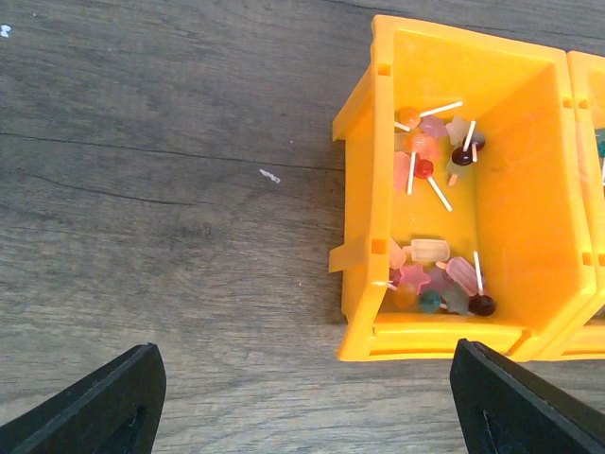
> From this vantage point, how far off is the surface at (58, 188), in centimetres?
21.4 centimetres
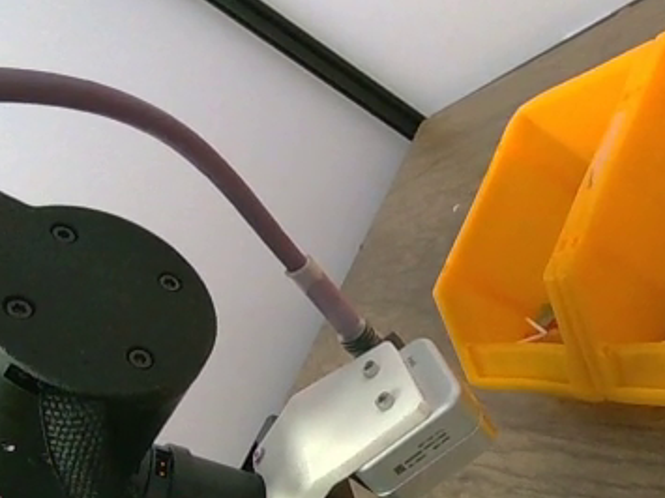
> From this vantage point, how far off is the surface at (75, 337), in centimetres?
16.0 centimetres
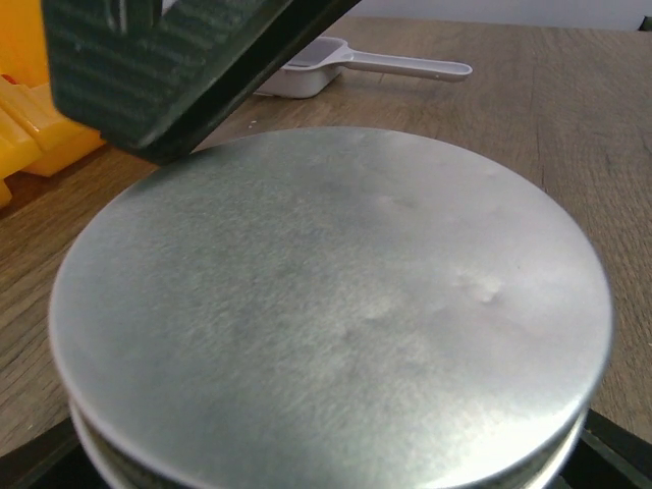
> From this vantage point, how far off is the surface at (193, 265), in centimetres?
6.3 centimetres
